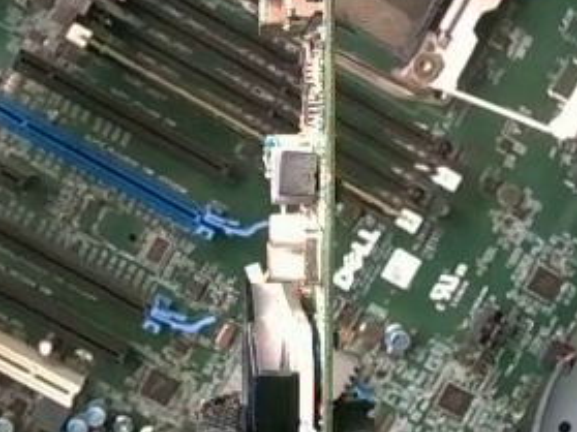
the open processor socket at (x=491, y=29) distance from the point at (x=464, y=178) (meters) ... 0.059
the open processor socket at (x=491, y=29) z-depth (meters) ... 0.319
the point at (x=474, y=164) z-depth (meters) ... 0.324
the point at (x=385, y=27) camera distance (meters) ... 0.312
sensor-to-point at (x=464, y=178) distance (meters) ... 0.324
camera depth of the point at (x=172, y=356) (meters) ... 0.320
